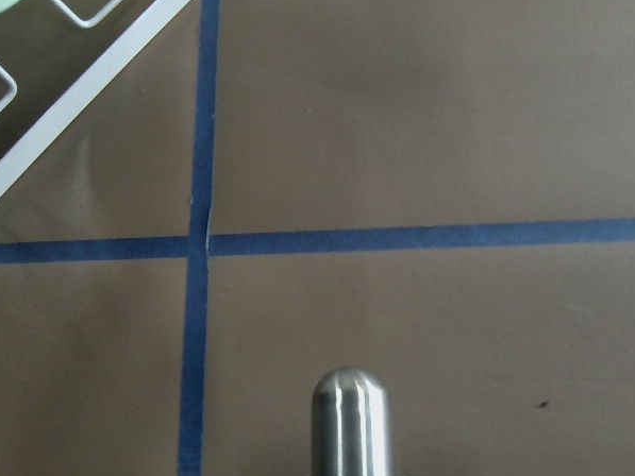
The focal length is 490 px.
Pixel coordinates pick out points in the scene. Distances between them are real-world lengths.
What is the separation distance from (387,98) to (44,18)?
18.4cm

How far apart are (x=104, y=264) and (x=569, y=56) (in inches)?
8.90

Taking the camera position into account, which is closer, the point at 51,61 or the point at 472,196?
the point at 472,196

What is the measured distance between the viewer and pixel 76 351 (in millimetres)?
212

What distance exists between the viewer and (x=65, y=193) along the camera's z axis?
0.761ft

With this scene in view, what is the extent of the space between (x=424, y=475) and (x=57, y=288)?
17.3cm

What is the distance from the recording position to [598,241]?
197 millimetres

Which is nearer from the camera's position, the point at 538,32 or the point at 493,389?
the point at 493,389

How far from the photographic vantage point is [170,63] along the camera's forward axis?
9.59 inches

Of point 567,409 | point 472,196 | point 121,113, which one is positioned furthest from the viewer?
point 121,113

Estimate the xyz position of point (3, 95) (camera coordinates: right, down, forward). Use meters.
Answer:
(-0.156, -0.071, 0.247)

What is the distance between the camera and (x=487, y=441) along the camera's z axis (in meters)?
0.183

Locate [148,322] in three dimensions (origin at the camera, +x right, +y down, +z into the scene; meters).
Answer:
(-0.072, 0.036, 0.211)

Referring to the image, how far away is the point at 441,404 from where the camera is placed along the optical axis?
18.8 cm

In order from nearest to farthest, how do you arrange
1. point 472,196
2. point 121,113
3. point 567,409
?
point 567,409
point 472,196
point 121,113

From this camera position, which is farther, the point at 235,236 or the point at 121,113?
the point at 121,113

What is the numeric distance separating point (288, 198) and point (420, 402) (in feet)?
0.330

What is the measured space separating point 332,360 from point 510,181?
10.5 centimetres

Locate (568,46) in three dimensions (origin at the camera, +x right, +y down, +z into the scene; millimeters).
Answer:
(112, -86, 221)

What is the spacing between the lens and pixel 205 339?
0.206m

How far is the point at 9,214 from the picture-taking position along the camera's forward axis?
0.233 meters

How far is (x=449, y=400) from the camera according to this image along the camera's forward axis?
18.8 centimetres

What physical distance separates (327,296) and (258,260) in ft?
0.110
